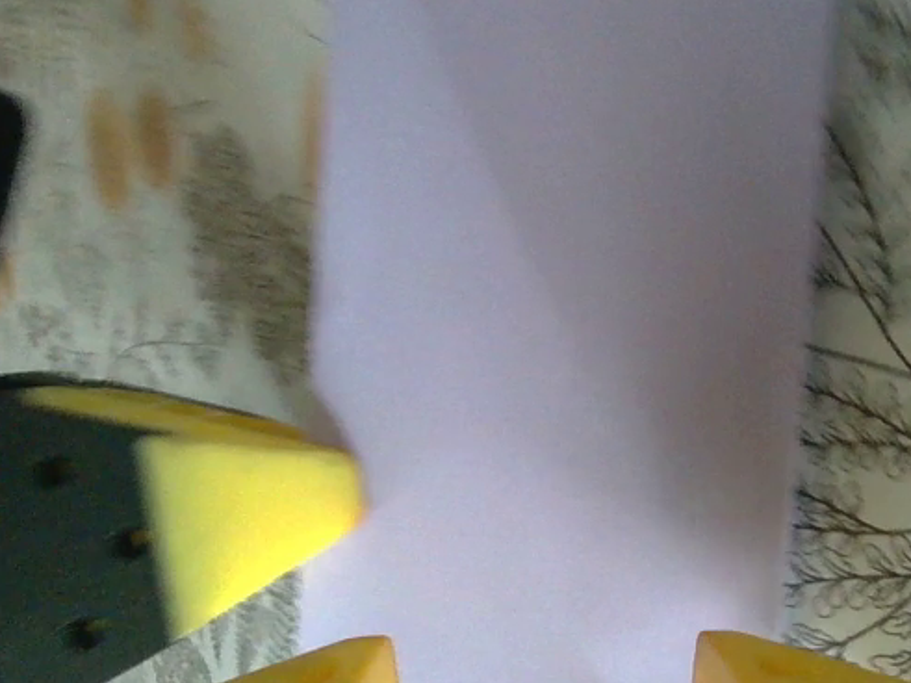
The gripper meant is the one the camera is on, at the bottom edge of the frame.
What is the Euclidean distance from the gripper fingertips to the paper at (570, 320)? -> Approximately 5.3 centimeters
